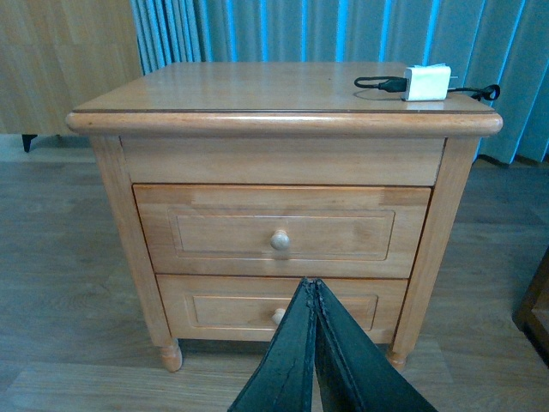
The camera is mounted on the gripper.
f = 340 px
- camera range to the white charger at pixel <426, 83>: 0.40 metres
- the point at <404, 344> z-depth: 0.58 metres
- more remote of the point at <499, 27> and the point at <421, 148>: the point at <499, 27>
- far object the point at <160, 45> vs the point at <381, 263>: the point at <160, 45>
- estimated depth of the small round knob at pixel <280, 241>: 0.45 metres
